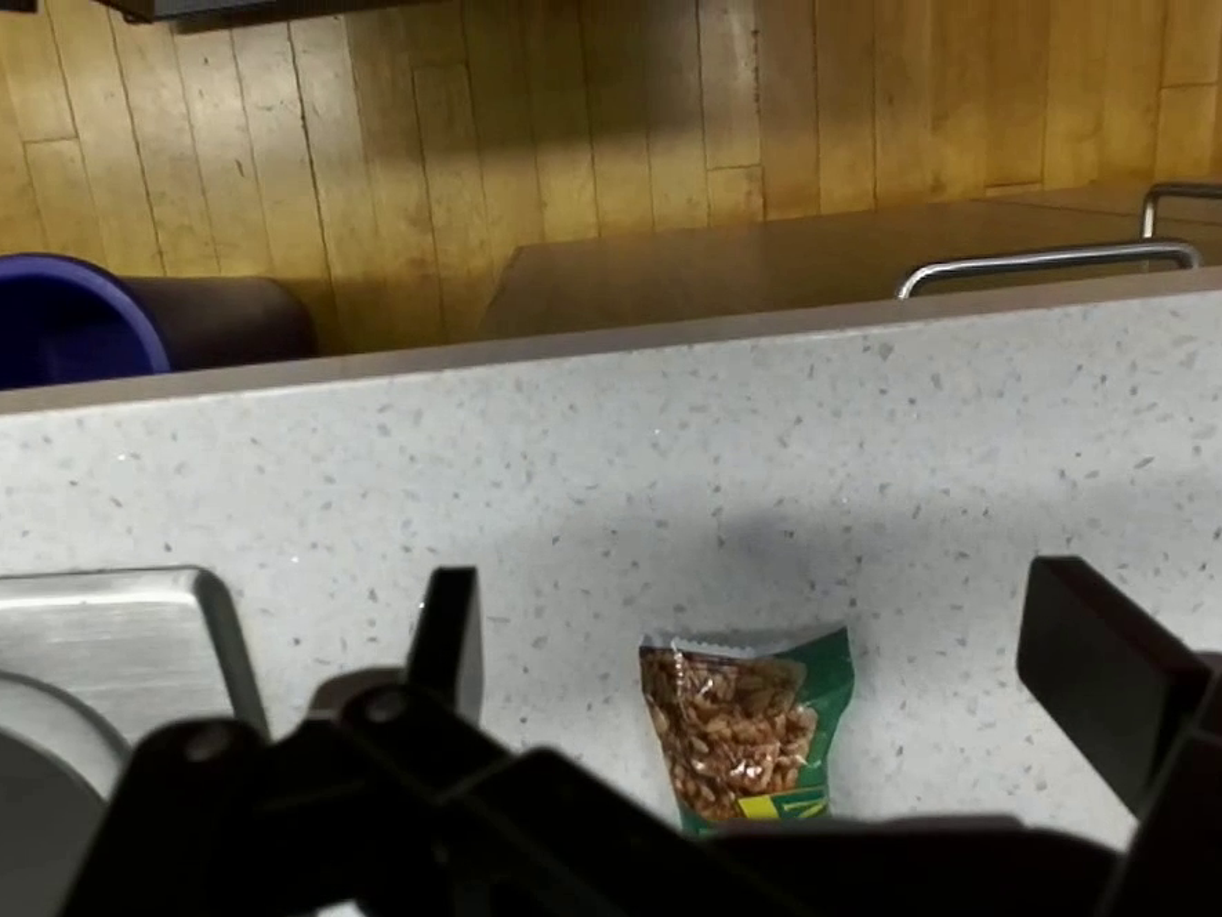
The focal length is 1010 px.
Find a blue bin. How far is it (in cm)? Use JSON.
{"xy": [3, 322], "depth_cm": 65.9}
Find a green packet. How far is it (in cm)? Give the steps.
Location: (746, 699)
Edge pixels: (656, 735), (834, 728)
Span in pixels = sqrt((834 - 656)^2 + (735 - 728)^2) = 178 px
True span: about 4.5 cm
Distance = focal length * true span / span in pixels = 1010 * 4.5 / 178 = 25.5 cm
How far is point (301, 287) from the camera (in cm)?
110.0
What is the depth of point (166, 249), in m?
1.086
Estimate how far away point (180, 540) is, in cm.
25.4
